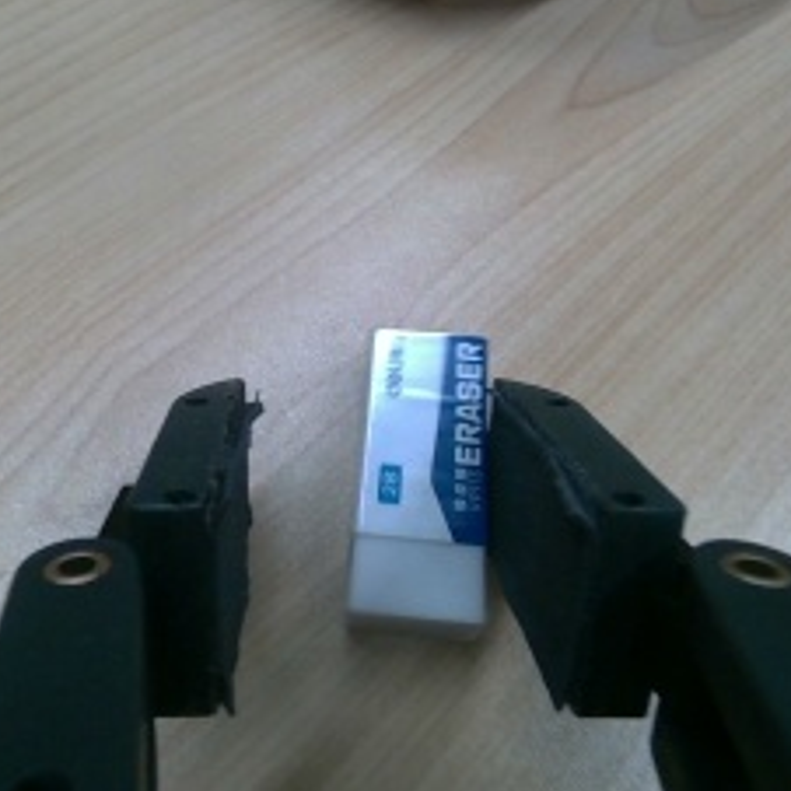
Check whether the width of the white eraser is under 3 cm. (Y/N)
Y

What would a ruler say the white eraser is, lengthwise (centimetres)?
3.8 cm

